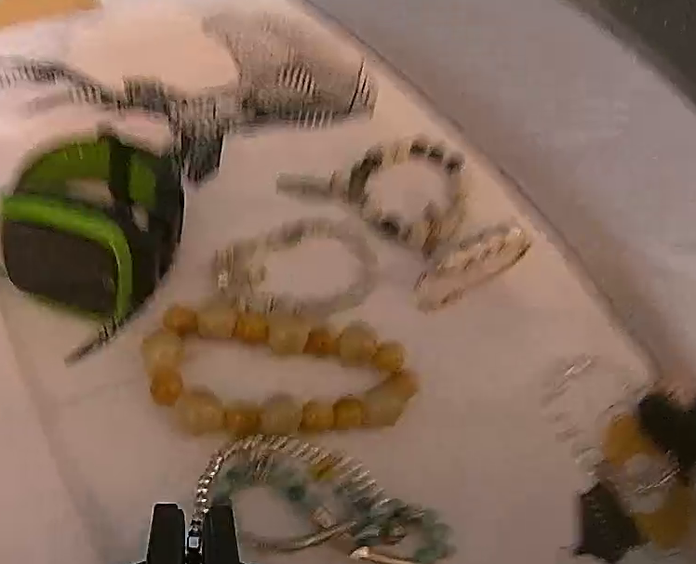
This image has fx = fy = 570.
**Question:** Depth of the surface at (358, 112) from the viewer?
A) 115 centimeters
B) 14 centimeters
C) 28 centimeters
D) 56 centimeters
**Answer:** C)

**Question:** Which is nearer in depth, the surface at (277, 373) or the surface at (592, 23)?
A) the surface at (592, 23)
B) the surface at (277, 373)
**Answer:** B)

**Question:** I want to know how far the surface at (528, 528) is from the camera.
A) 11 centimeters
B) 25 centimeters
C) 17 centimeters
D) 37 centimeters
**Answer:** C)

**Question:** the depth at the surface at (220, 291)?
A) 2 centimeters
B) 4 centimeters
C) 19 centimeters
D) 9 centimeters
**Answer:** C)

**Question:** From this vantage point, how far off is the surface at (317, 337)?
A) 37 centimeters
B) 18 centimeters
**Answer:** B)

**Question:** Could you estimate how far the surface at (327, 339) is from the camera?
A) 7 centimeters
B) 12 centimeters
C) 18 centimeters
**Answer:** C)

